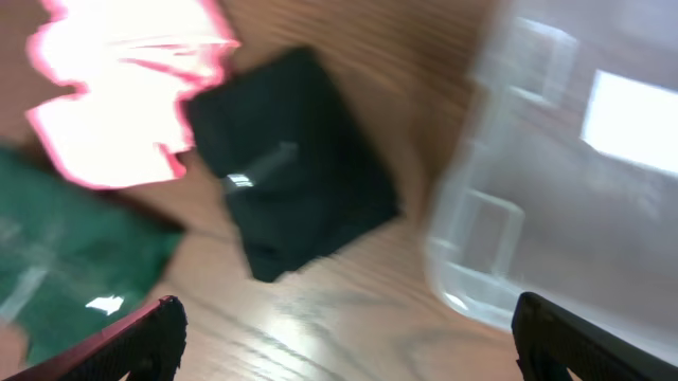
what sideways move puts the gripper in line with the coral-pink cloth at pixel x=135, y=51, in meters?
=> About 0.171 m left.
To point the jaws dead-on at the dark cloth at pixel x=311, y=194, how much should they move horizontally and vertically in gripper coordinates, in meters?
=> The gripper should go 0.023 m left and 0.050 m down.
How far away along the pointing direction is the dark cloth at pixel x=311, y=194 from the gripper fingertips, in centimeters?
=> Around 17.3 cm to go.
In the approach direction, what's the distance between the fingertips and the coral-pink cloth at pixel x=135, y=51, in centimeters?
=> Around 23.4 cm to go.
